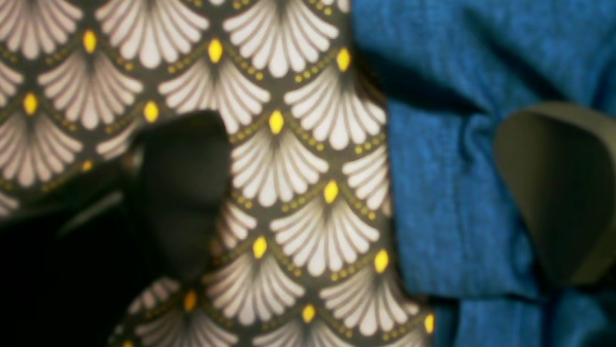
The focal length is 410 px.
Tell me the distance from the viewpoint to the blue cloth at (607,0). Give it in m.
~0.088 meters.
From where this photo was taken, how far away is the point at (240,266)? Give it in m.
~0.136 meters.
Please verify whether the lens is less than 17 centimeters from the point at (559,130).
Yes.
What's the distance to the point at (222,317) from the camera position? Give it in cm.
~14.0 centimeters.
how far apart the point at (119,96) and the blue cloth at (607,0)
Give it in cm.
~14.0 centimeters.
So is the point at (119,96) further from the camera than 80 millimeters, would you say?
Yes.
